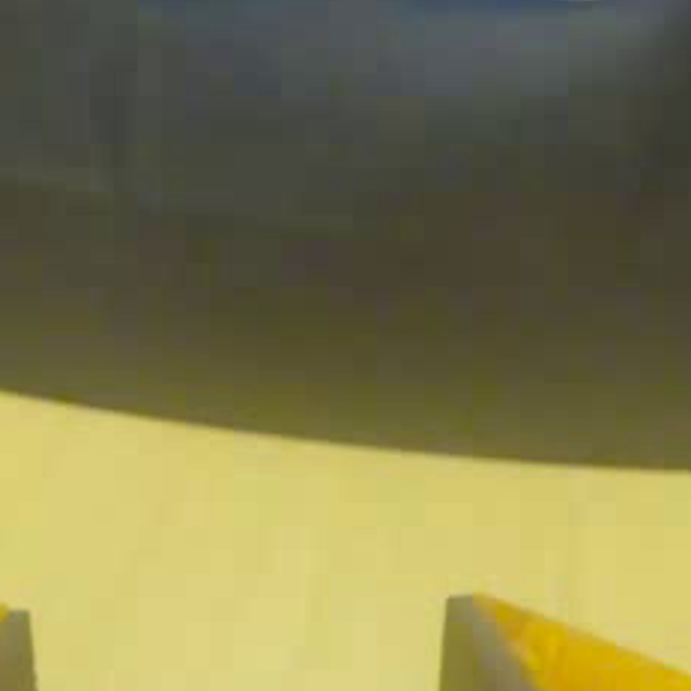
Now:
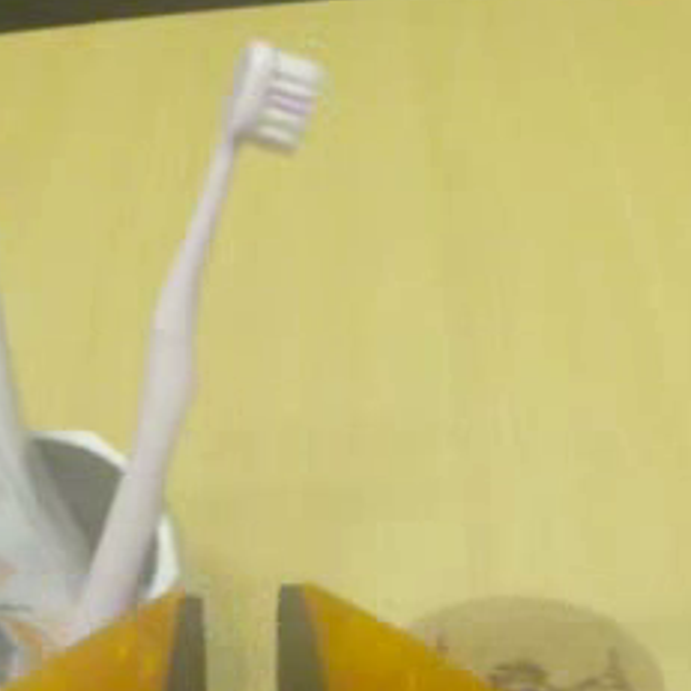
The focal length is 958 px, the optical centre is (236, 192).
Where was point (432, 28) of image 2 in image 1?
[361, 468]
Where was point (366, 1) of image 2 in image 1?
[319, 430]
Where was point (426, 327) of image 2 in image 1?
out of view
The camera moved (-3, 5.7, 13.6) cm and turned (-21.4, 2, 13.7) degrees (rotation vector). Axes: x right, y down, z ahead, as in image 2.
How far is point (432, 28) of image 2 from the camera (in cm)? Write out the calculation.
Same point in image 1: (361, 468)
Lens distortion: too large to triangulate
Estimated depth: about 55.0 cm
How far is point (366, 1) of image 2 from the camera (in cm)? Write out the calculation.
Same point in image 1: (319, 430)
Lens distortion: too large to triangulate
Estimated depth: about 59.8 cm
